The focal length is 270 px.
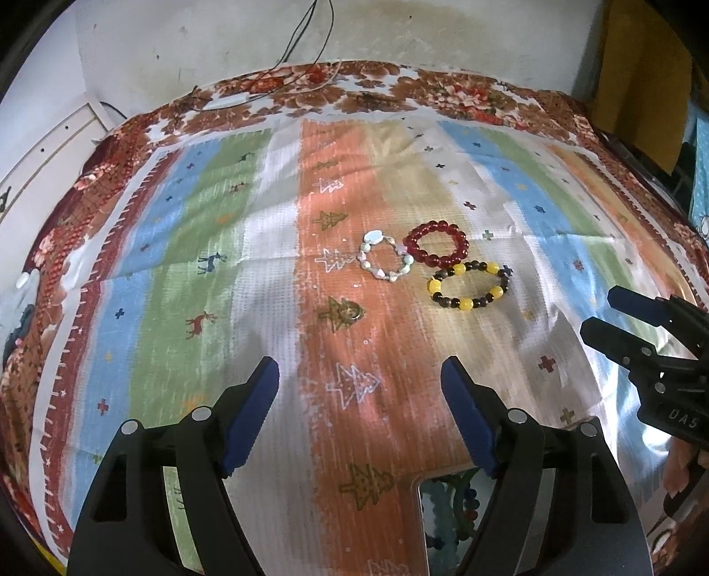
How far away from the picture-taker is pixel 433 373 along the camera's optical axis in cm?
21.6

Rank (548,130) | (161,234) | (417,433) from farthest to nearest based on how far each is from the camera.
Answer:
(548,130), (161,234), (417,433)

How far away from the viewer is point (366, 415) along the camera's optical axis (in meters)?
0.197

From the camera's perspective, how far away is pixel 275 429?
183 mm

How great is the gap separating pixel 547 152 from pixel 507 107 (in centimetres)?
26.6

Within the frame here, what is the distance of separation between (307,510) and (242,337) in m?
0.157

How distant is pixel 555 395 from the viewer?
0.197 metres

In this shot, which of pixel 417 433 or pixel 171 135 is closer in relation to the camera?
pixel 417 433

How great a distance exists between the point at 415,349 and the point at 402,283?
0.072 meters

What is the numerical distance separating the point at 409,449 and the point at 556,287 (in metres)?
0.255

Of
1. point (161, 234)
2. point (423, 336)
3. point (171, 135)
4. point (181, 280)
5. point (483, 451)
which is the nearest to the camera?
point (483, 451)

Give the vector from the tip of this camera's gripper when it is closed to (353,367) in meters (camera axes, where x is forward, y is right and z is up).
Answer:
(0.089, -0.005, -0.027)

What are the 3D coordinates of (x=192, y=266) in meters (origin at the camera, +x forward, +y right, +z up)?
(0.275, -0.195, 0.031)

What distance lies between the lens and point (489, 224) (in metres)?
0.323

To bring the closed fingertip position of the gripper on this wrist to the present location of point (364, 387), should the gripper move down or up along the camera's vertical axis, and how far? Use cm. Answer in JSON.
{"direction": "down", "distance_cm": 4.1}

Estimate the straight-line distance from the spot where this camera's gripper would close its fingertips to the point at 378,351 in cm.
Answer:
10.1

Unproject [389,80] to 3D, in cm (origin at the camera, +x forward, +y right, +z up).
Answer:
(64.4, 9.1, 64.7)

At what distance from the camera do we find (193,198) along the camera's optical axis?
0.356 m

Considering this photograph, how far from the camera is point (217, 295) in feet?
0.832

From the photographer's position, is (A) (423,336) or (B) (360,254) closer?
(A) (423,336)

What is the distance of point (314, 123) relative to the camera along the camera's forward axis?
0.500 metres

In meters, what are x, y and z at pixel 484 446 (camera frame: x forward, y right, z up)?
(0.068, 0.038, -0.047)

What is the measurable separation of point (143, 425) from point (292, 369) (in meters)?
0.161

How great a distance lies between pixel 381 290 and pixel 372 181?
19.3 cm

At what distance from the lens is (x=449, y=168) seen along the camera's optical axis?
40.4cm

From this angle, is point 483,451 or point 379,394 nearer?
point 483,451

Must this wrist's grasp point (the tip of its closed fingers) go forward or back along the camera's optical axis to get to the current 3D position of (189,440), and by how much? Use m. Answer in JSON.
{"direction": "back", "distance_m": 0.072}
